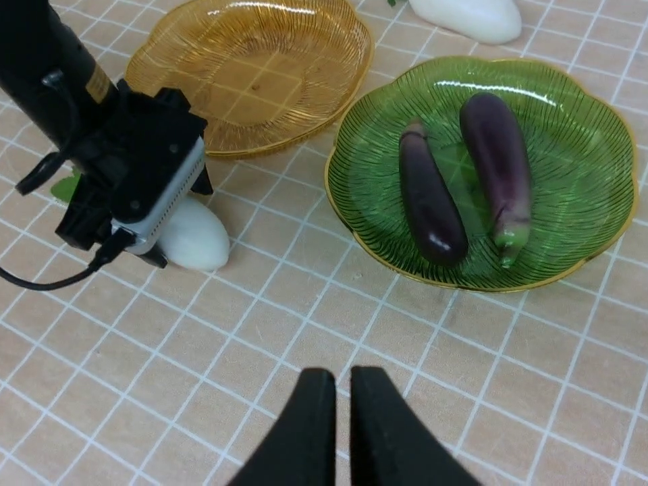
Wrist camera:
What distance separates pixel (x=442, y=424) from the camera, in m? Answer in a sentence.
Looking through the camera, pixel (x=442, y=424) is about 0.432 meters away.
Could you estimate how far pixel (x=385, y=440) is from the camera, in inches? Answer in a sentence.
In this image, the depth of pixel (x=385, y=440) is roughly 3.4 inches.
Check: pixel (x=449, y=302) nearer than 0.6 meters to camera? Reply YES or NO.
YES
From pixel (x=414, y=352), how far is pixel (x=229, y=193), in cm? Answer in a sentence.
Between pixel (x=414, y=352) and pixel (x=229, y=193), the distance is 23.1 centimeters.
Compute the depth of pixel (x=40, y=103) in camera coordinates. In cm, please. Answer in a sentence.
Seen from the camera, pixel (x=40, y=103) lies at a depth of 37.1 centimeters.
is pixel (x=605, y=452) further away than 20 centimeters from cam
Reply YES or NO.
YES
